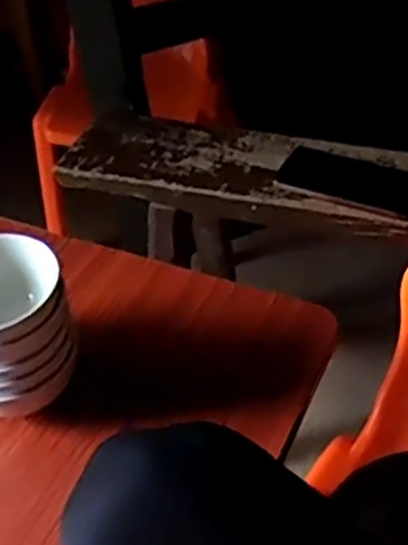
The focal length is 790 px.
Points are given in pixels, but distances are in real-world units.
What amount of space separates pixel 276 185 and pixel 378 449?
32.7cm

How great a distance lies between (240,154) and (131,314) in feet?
0.997

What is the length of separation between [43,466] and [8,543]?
5.8 centimetres

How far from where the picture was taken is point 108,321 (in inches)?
28.27

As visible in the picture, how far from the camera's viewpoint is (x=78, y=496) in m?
0.450

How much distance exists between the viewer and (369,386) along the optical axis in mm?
1355

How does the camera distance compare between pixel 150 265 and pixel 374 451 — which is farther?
pixel 374 451

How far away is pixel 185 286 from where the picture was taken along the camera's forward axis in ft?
2.381

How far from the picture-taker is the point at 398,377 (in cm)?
89.6

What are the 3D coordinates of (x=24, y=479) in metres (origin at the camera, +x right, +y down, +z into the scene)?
(-0.131, 0.152, 0.626)

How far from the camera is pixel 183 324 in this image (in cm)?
71.4

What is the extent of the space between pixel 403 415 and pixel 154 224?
1.204 feet

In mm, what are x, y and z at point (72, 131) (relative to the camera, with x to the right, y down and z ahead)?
(-222, -243, 1382)

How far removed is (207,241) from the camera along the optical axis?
1.139m

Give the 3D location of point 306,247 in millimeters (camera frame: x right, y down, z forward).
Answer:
(178, -44, 1360)

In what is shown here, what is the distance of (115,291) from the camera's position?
725 mm

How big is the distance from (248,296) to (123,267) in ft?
0.386

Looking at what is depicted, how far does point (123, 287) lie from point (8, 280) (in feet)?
0.418

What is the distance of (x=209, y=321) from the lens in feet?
2.337
